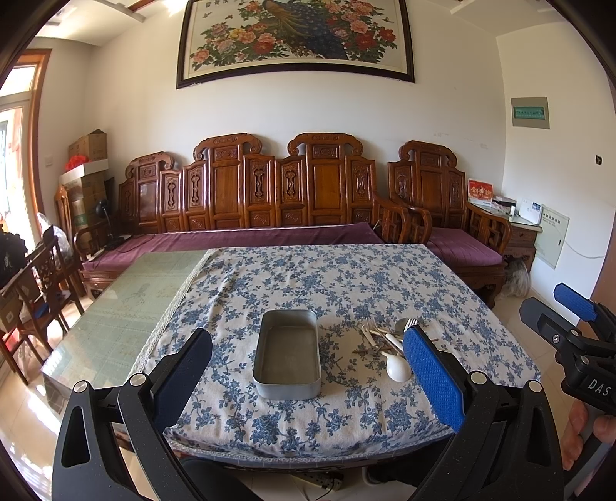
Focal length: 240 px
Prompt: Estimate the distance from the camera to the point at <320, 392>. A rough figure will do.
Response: 0.4 metres

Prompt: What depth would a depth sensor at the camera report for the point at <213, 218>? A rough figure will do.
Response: 1.6 metres

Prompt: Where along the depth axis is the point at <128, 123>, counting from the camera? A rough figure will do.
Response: 1.3 metres

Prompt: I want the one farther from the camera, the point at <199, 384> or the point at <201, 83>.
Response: the point at <201, 83>

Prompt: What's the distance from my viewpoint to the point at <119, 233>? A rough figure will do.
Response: 1.5 metres

